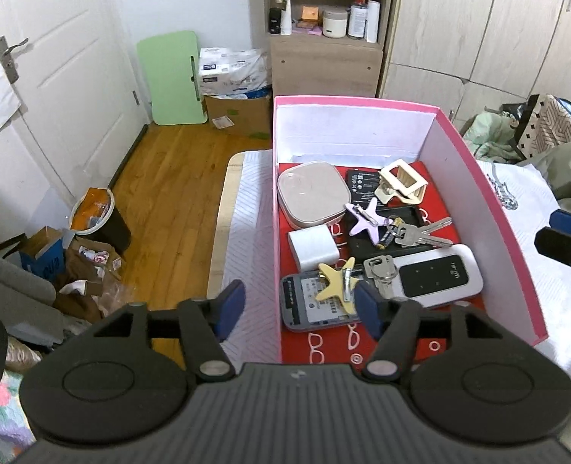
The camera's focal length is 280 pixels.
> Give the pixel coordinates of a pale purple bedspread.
not in frame
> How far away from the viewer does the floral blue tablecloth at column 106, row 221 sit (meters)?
floral blue tablecloth not found
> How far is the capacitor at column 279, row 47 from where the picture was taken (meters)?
capacitor not visible
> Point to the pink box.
column 494, row 209
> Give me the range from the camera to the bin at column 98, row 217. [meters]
0.90 m
